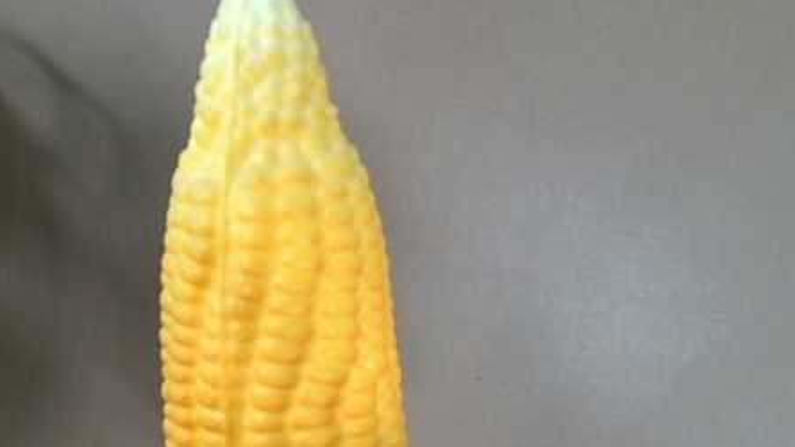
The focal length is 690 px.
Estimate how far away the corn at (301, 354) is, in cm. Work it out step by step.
True size ≈ 4.1 cm
Edges: (163, 361), (395, 350)
Size in the image = √((395 − 163)² + (361 − 350)²) = 232 px
Distance = focal length × true size ÷ size in the image = 690 × 4.1 ÷ 232 = 12.2 cm
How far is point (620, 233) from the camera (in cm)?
32.0
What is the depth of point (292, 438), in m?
0.115
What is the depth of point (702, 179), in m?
0.313
